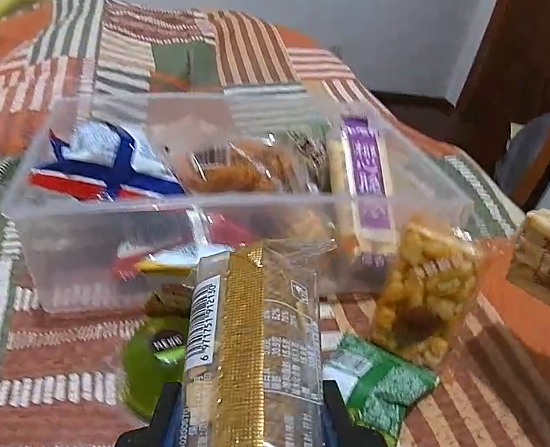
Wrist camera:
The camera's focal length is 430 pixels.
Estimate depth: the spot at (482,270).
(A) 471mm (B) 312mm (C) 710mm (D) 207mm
(D) 207mm
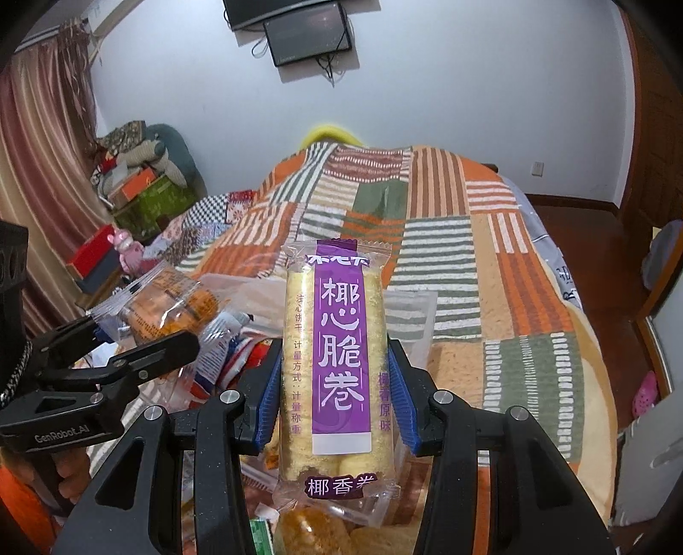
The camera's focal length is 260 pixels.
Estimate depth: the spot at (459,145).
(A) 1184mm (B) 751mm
(A) 1184mm
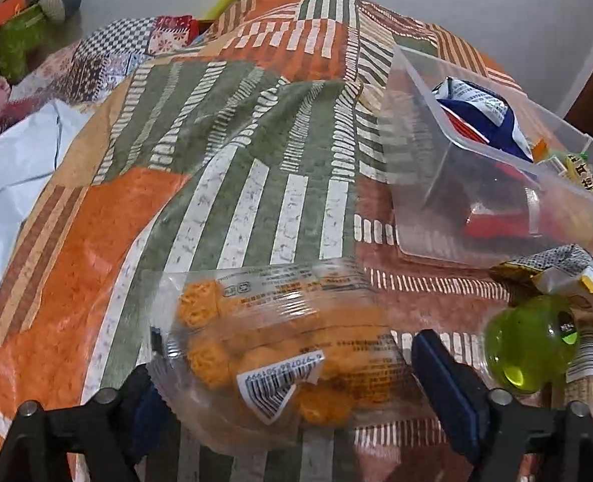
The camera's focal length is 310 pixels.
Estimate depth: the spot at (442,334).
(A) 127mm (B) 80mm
(A) 127mm
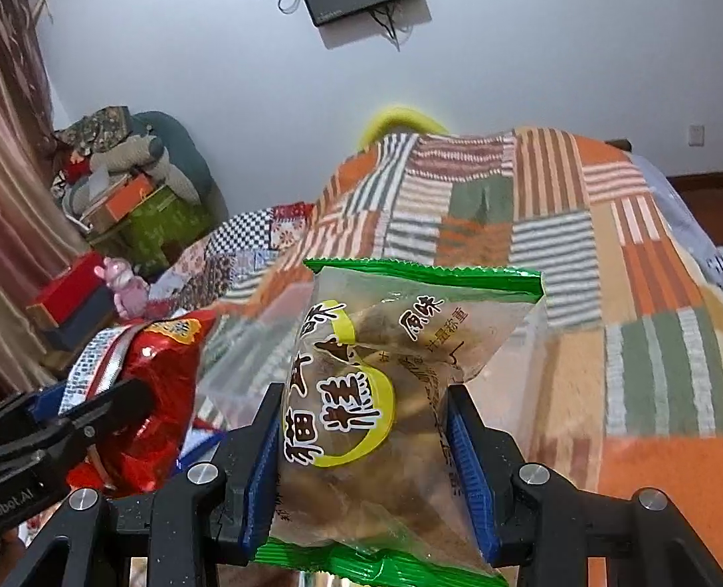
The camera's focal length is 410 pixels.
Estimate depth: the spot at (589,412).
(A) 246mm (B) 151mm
(A) 246mm
